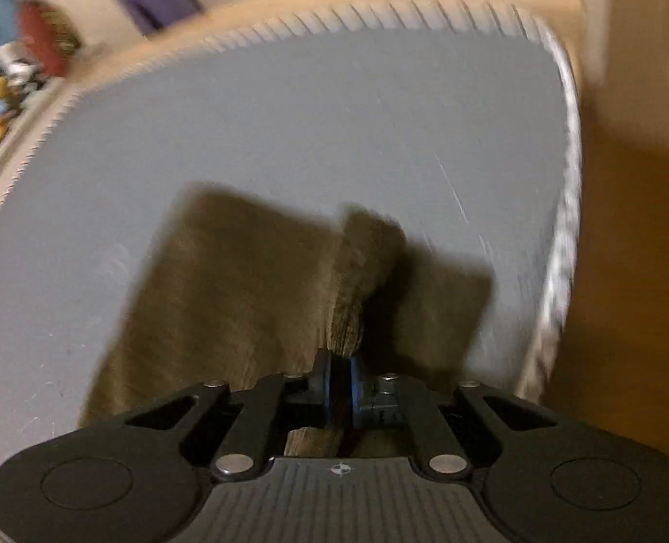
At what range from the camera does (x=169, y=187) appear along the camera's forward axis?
16.11 inches

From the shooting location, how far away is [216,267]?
0.878ft

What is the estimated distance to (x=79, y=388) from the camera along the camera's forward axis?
31.6 centimetres

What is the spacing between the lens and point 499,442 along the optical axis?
61 mm

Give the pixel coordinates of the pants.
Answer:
(350, 298)

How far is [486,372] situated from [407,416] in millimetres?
144

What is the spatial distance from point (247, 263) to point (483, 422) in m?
0.224

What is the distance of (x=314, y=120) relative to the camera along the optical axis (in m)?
0.356

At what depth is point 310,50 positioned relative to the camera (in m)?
0.447

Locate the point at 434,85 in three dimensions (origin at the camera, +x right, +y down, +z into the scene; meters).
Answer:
(0.099, -0.187, 0.318)

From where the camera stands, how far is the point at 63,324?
1.257ft

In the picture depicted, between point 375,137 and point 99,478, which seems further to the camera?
point 375,137

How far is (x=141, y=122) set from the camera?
57.2 cm

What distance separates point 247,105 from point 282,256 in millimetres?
275

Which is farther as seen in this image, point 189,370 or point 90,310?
point 90,310

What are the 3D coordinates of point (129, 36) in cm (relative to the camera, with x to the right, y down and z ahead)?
(-86.2, -98.2, 109.0)

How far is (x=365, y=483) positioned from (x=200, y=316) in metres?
0.224

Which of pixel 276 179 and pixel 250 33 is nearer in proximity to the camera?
pixel 276 179
